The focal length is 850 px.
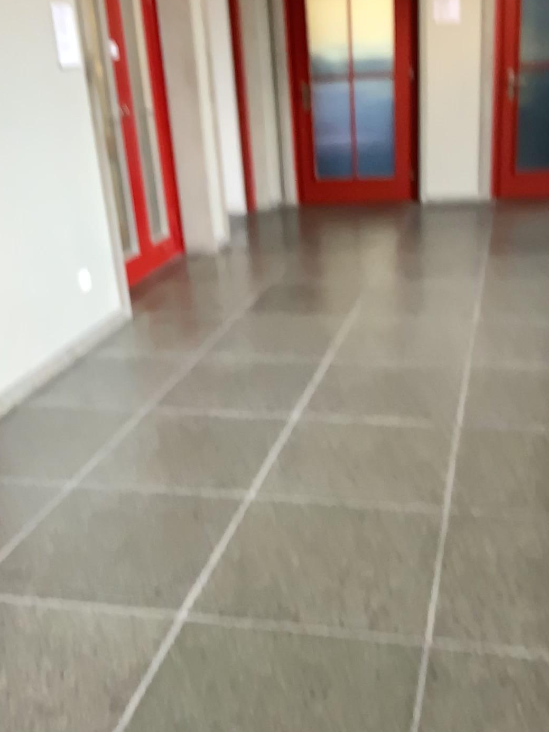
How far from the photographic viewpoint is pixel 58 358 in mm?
4426

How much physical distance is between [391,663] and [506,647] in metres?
0.31

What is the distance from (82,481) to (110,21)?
3.00 meters

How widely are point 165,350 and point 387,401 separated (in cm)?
139

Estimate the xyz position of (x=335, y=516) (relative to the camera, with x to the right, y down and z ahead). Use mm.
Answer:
(209, 510, 2879)

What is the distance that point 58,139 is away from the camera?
14.3 ft

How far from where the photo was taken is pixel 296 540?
108 inches

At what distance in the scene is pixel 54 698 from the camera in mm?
2155

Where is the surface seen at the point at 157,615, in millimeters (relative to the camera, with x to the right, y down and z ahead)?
(-331, 710, 2433)

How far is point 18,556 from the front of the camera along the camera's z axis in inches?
109

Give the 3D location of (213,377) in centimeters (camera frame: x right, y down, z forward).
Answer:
(-30, 6, 417)

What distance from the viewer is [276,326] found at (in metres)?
4.79

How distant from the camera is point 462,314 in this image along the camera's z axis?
4.76 metres

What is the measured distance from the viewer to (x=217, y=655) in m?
2.26

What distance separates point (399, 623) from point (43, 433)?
1.97 meters

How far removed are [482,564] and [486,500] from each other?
0.38m

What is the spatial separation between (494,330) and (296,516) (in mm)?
2057

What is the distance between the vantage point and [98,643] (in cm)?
234
